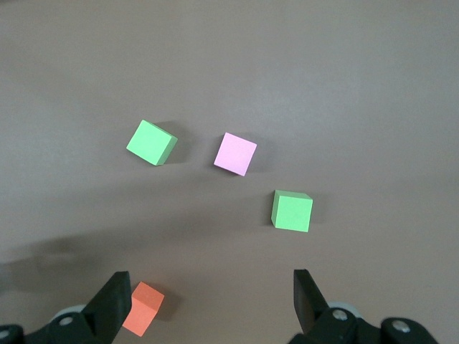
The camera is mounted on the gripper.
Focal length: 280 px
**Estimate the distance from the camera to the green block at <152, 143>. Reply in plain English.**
Maybe 48.5cm.

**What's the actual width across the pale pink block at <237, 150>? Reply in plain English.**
I'd put it at 5.7cm.

